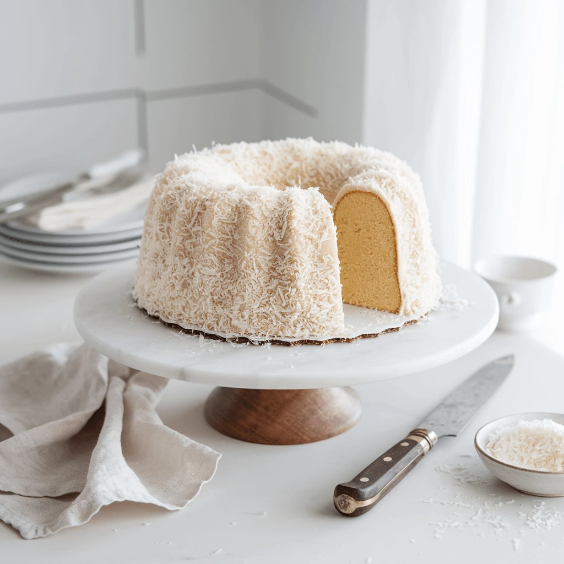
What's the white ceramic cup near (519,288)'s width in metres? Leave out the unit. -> 0.071
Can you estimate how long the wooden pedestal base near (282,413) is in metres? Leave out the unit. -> 0.123
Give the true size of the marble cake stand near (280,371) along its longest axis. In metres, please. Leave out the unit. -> 0.297
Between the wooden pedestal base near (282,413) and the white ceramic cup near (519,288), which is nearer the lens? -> wooden pedestal base
